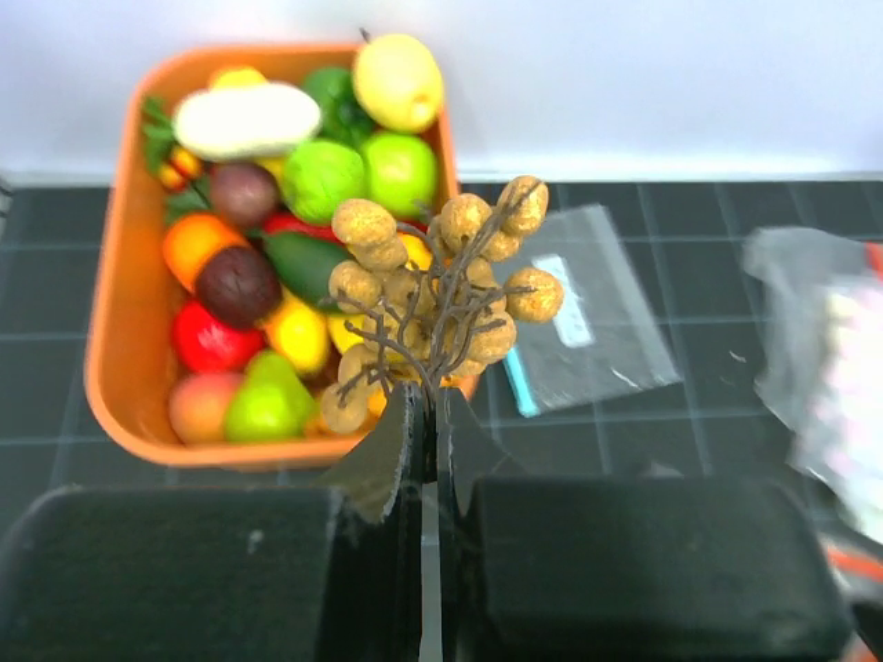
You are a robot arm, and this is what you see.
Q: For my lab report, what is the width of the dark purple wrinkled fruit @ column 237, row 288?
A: Roughly 60 millimetres
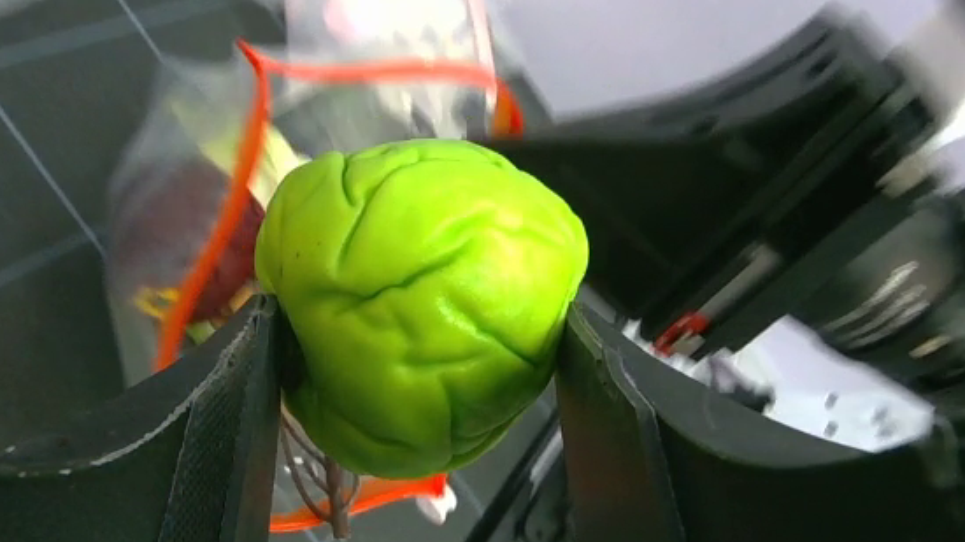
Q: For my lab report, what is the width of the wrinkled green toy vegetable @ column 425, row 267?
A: Roughly 54 millimetres
